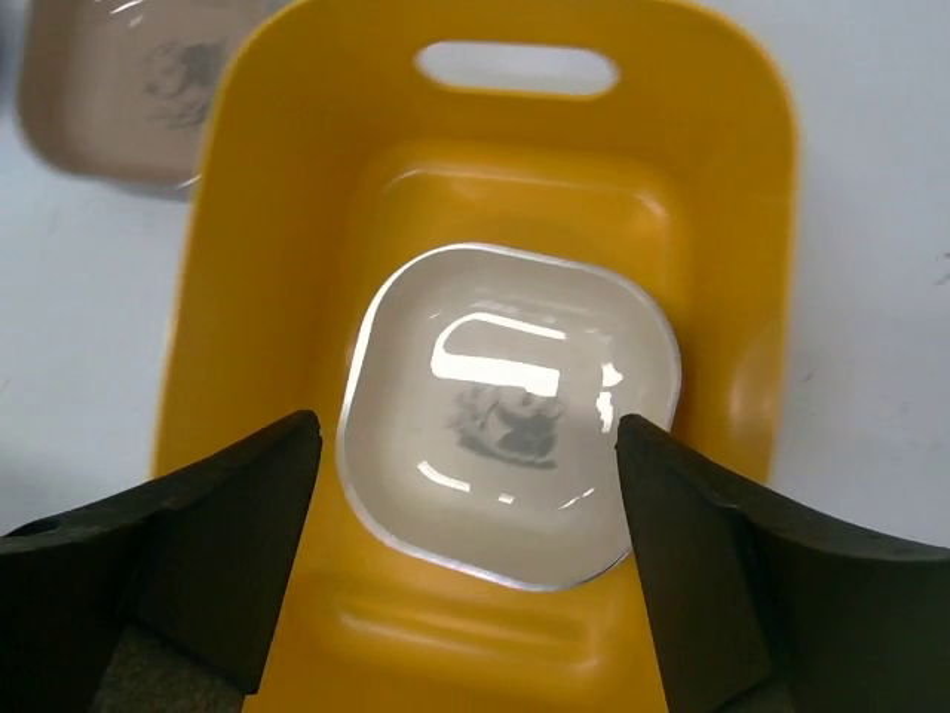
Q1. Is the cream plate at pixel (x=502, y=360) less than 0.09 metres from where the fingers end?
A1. No.

